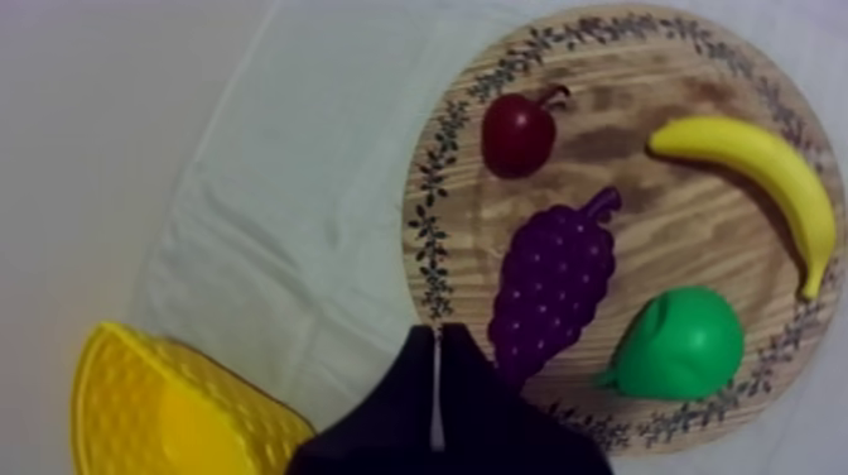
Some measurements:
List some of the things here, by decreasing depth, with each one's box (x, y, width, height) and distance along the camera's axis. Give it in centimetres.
1. yellow basket: [72, 322, 241, 153]; 41.6 cm
2. round wooden board: [403, 5, 441, 450]; 31.9 cm
3. red toy cherry: [482, 86, 88, 92]; 30.4 cm
4. purple toy grapes: [488, 187, 134, 200]; 27.5 cm
5. yellow toy banana: [649, 116, 188, 183]; 25.2 cm
6. green toy fruit: [597, 287, 148, 112]; 23.5 cm

